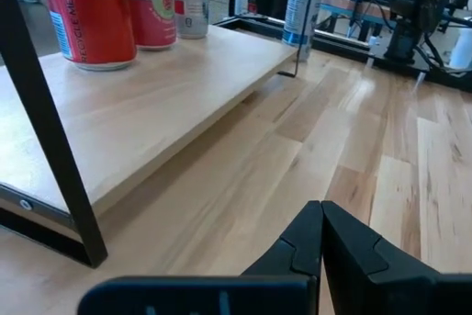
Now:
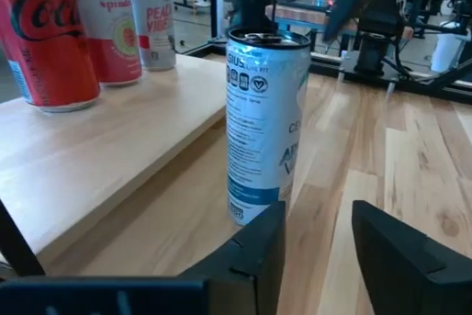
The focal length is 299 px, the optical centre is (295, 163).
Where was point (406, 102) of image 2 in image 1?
[436, 93]
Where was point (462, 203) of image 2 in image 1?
out of view
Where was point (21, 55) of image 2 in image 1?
[65, 7]
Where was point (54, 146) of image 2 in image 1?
[93, 103]
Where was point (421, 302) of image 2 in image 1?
on the gripper
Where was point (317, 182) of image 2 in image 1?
[350, 165]
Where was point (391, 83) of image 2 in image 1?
[422, 72]
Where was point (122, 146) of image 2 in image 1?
[161, 110]
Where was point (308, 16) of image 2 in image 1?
[331, 0]
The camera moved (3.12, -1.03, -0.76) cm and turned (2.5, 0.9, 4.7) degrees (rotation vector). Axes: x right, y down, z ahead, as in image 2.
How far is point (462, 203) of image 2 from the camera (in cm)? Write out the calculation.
Same point in image 1: out of view, so can't triangulate
Estimated depth ≈ 32.9 cm
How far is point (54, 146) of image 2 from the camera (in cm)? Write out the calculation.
Same point in image 1: (93, 103)
Lens distortion: small
Corrected for the turn = (93, 103) rotated by (-2.5, -0.9, -4.7) degrees = (84, 133)
Parallax in x = 84 − 54 = 30 px
Pixels from centre = 84 − 295 = -211 px
Depth = (focal length × move right − pixels from centre × move ahead) / parallax = (299 × 3.12 − (-211) × (-0.76)) / 30 = (932.88 − 160.36) / 30 = 772.52 / 30 = 25.8 cm
